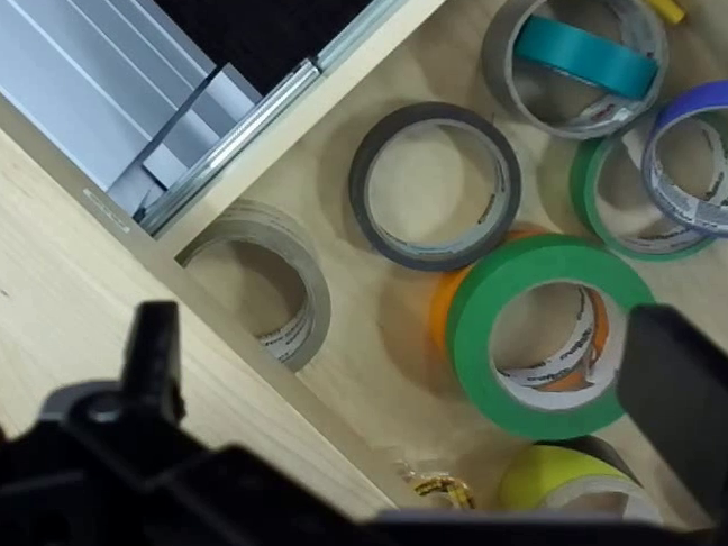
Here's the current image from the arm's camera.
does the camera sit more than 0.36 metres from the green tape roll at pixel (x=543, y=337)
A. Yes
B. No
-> A
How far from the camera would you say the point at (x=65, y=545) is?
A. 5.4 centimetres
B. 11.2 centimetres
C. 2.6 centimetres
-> B
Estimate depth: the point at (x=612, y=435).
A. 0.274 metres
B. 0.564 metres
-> B
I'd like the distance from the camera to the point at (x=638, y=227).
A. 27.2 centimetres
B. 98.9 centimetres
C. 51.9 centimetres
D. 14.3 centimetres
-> C
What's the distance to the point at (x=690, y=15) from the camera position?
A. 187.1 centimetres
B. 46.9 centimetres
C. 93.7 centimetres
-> B
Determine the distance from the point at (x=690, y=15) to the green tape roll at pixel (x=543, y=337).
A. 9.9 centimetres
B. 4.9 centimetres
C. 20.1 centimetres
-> C
